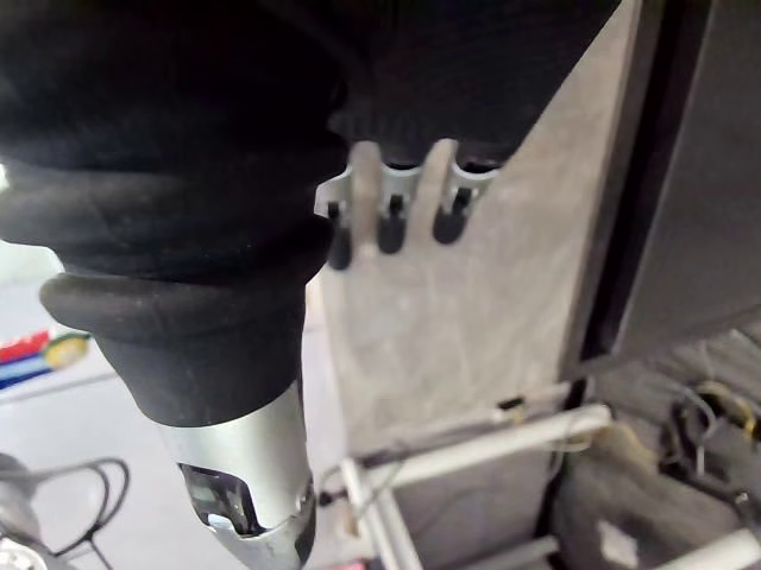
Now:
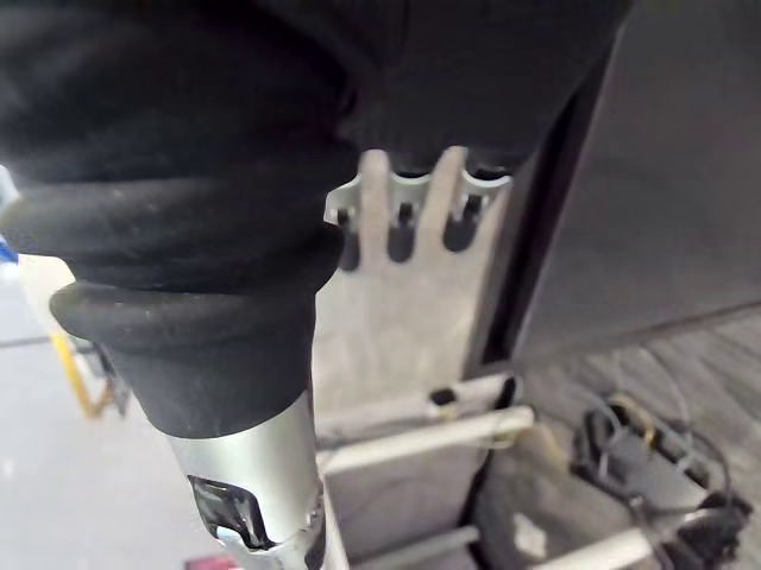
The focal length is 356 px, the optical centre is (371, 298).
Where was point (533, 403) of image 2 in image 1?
[608, 399]
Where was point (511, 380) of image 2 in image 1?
[582, 378]
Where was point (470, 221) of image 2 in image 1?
moved
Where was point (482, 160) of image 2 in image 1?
moved
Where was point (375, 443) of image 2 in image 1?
[440, 453]
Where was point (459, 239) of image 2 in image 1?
moved
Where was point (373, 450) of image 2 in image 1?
[440, 460]
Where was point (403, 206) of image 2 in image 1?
moved
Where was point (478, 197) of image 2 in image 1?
moved
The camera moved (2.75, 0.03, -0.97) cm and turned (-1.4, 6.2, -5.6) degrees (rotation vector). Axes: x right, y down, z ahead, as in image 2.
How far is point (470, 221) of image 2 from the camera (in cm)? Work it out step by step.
Same point in image 1: it moved, so can't triangulate
Estimated depth: about 19.4 cm
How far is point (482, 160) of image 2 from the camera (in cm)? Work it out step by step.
Same point in image 1: it moved, so can't triangulate
Estimated depth: about 15.1 cm
